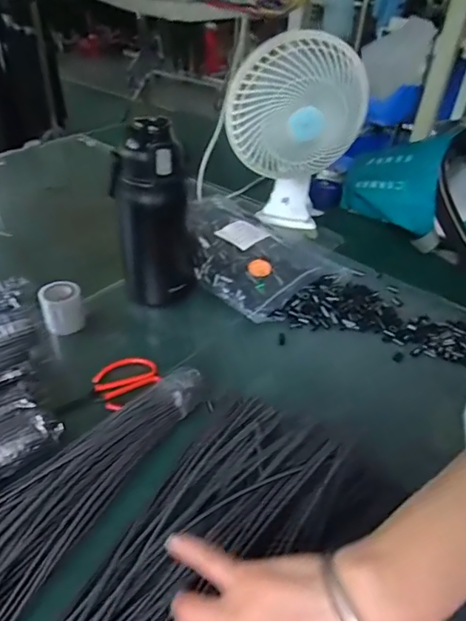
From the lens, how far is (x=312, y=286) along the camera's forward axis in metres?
0.681

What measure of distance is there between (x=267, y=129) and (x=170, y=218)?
22.4 cm

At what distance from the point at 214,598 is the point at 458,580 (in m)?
0.146

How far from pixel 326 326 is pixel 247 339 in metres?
0.112

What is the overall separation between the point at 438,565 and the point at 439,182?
0.601 m

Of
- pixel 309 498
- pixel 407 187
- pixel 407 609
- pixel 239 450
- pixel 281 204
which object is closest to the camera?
pixel 407 609

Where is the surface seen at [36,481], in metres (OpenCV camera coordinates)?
(-0.160, 0.139, 0.370)

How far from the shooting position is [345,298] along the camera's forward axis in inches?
25.72

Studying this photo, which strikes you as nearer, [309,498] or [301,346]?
[309,498]

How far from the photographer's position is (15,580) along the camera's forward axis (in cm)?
33.1

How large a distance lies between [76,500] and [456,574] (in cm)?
28.0

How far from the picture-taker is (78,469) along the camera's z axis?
383 mm

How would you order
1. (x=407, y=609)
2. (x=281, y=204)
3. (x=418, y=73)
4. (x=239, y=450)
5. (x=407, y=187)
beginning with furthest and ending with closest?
(x=418, y=73), (x=281, y=204), (x=407, y=187), (x=239, y=450), (x=407, y=609)

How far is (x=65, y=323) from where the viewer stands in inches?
22.76

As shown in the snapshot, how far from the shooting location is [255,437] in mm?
446

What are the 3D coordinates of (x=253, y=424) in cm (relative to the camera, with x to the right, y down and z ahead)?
(2.1, 11.6, 46.1)

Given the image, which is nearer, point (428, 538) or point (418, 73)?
point (428, 538)

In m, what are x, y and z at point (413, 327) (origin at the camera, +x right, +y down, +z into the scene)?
(0.244, 0.023, 0.615)

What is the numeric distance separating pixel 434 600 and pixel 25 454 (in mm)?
343

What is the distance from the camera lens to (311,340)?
59.9 centimetres

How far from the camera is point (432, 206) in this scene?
0.720 m

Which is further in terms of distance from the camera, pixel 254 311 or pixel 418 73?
pixel 418 73

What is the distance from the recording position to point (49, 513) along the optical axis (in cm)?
35.8
